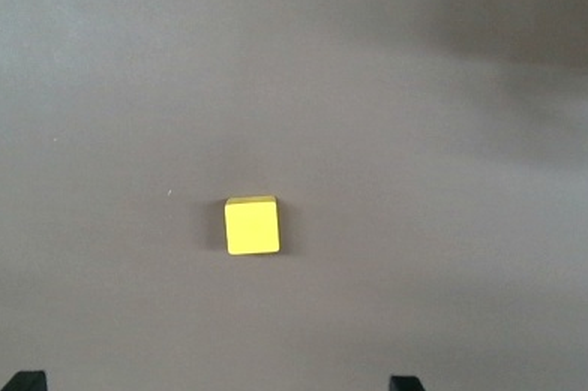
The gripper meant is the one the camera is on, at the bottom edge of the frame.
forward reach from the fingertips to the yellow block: 39.5 cm
